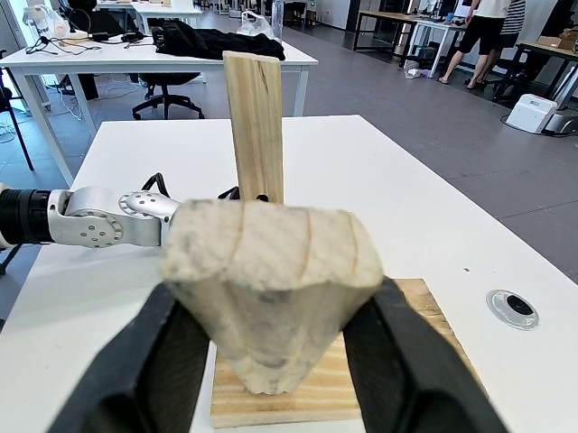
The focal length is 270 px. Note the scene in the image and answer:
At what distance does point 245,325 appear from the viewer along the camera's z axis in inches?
2.84

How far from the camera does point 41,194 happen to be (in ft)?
0.90

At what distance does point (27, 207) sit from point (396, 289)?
34.1cm

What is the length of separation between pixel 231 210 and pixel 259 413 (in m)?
0.18

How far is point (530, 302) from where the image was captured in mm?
306

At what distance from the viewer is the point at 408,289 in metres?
0.29

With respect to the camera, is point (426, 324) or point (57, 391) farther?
point (57, 391)

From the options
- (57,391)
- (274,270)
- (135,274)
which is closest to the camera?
(274,270)

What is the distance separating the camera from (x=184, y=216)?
0.07 meters

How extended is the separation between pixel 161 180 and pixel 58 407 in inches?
10.04

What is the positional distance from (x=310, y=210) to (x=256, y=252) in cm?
1.9

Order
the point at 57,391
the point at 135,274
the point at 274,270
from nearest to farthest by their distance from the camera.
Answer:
the point at 274,270 < the point at 57,391 < the point at 135,274

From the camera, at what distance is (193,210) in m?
0.07

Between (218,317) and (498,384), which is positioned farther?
(498,384)

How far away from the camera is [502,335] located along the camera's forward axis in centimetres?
27.7

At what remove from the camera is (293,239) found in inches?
2.56

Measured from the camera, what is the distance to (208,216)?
0.217ft

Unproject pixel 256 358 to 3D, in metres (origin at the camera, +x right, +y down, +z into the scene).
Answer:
(-0.009, 0.039, 0.090)

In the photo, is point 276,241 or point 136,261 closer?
point 276,241

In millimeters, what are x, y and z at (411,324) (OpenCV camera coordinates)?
(29, 19, 62)

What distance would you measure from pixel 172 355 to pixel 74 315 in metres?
0.30

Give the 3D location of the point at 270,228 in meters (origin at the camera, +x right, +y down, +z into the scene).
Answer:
(-0.003, -0.003, 0.066)

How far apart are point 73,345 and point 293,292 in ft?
0.98
